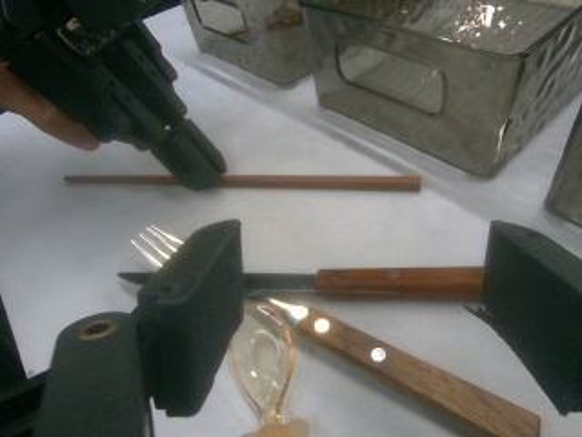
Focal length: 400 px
> Work out how far pixel <193, 346> is from the camera's viewpoint. Report lengths in inches. Return JSON.
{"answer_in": 2.7}
> What's the range from the camera to pixel <251, 124> (inches)? Return JSON.
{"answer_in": 12.1}
> What distance separates pixel <257, 119> from the camera (inches)? Return JSON.
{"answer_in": 12.3}
> Checking: how far is pixel <15, 175> from pixel <0, 239> (inches)? Return JSON.
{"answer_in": 2.8}
> How far is pixel <53, 230> from where the picture was taken (inches)? Return JSON.
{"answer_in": 10.6}
